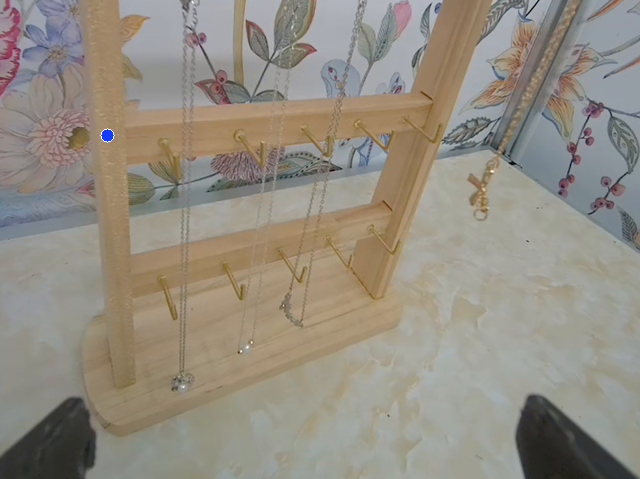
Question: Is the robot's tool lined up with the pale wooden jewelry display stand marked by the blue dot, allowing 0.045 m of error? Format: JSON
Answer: {"estimate": false}

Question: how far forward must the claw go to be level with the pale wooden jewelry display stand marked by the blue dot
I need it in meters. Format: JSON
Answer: {"estimate_m": 0.117}

